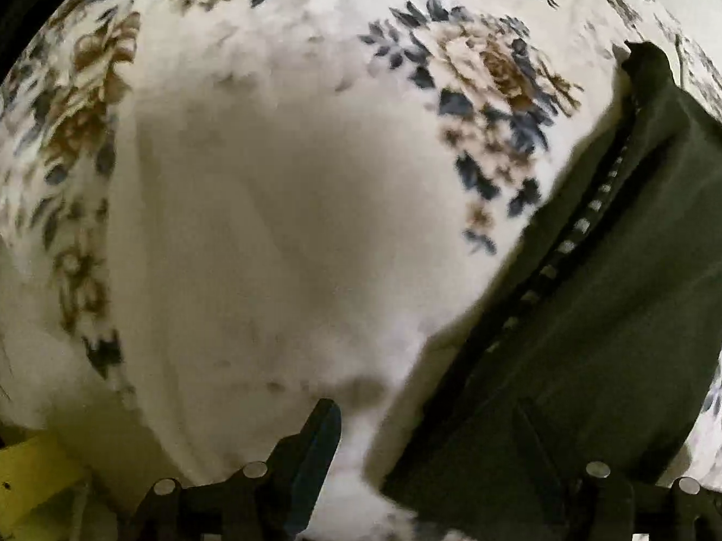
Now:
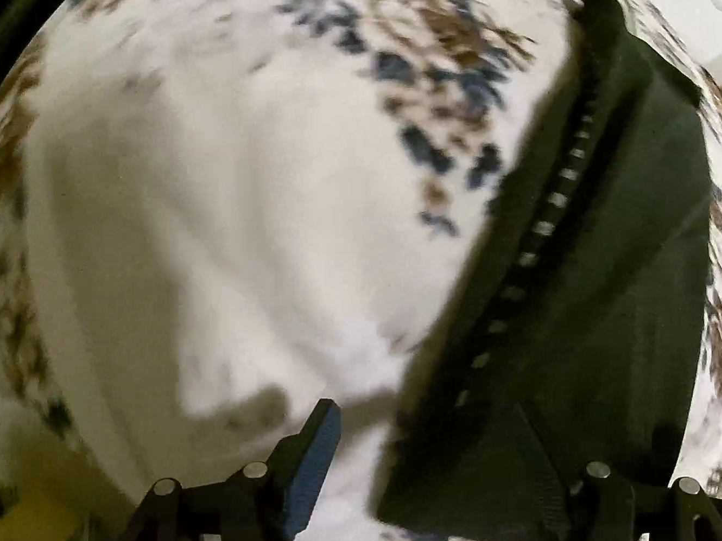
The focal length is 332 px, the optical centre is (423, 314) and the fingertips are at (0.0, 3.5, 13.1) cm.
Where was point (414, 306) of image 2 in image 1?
[450, 309]
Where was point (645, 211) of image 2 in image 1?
[666, 255]
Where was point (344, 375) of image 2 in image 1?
[382, 360]
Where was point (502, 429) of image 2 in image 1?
[502, 423]
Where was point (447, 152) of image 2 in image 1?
[494, 182]
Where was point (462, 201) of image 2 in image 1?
[502, 226]
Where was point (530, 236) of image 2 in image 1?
[553, 253]
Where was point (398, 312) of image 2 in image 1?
[436, 312]
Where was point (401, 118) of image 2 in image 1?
[457, 149]
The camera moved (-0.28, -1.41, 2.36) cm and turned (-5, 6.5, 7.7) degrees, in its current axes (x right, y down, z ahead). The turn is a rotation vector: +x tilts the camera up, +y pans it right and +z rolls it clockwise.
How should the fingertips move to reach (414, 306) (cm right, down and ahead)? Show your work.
Match in image 1: (450, 309)
Lens distortion: small
With the camera's turn undone = (450, 309) rotated by (5, -6.5, -7.7) degrees = (410, 279)
Shift in y = 279 - 306 = -27 px
Pixels from centre = 279 - 314 = -35 px
Depth = (focal length × move down - pixels from centre × move ahead) / shift = (332 × (-1.41) - (-35) × 2.36) / (-27) = (-468.12 - (-82.6)) / (-27) = -385.52 / (-27) = 14.3 cm
Right of the camera = (x - centre x) × depth / focal length = (414 - 423) × 14.3 / 332 = -0.4 cm
Down from the camera = (y - centre y) × depth / focal length = (306 - 314) × 14.3 / 332 = -0.3 cm
Offset = (right, down, depth) - fingertips = (-0.4, -0.3, 14.3) - (0.0, 3.5, 13.1) = (-0.4, -3.8, 1.2) cm
Between the fingers? no
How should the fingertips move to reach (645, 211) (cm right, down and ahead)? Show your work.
Match in image 1: (666, 255)
Lens distortion: too large to triangulate
Estimated depth ≈ 19.6 cm
Right of the camera ≈ 16.3 cm
Down from the camera ≈ -7.6 cm
Offset = (right, down, depth) - fingertips = (16.3, -7.6, 19.6) - (0.0, 3.5, 13.1) = (16.3, -11.1, 6.5) cm
Between the fingers? no
